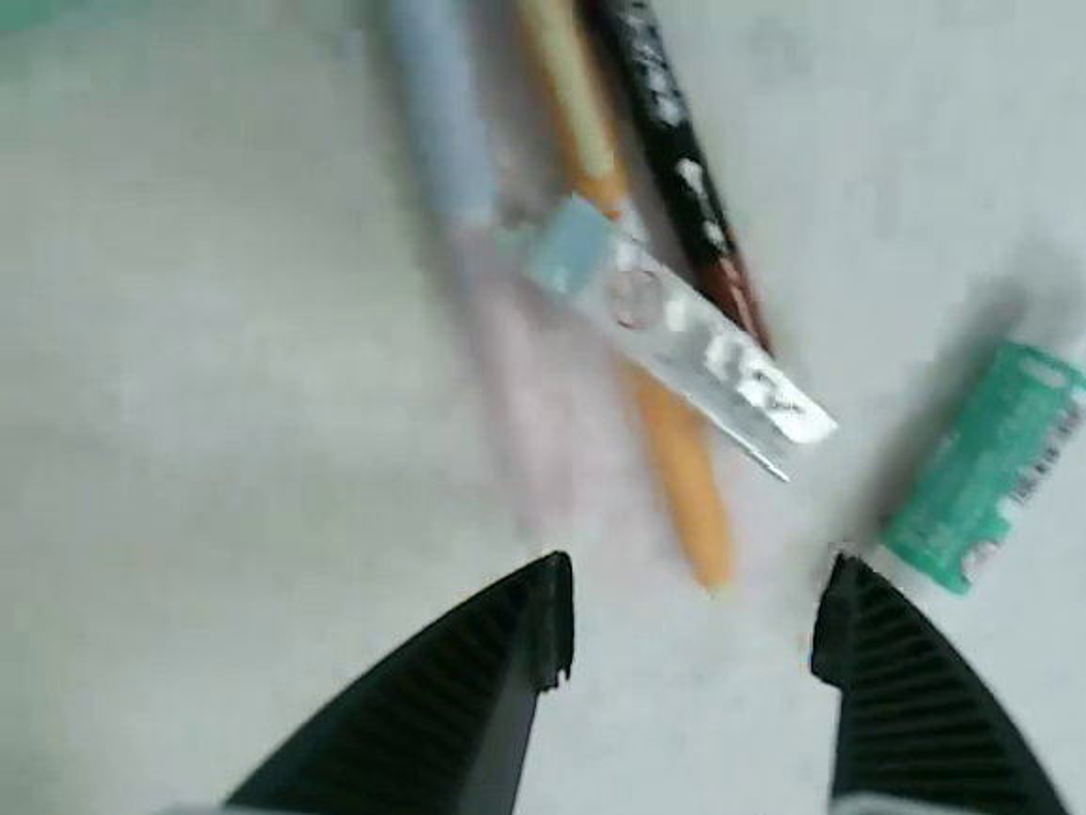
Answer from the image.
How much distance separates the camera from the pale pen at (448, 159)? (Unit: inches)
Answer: Its depth is about 6.0 inches.
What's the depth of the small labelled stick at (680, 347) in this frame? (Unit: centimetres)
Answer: Its depth is about 14.8 centimetres.
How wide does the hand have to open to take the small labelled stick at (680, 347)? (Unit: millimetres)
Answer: About 16 millimetres across.
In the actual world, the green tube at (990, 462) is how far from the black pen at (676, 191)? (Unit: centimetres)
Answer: That's roughly 8.0 centimetres.
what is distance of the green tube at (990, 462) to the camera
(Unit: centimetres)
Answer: It's about 16.5 centimetres away.
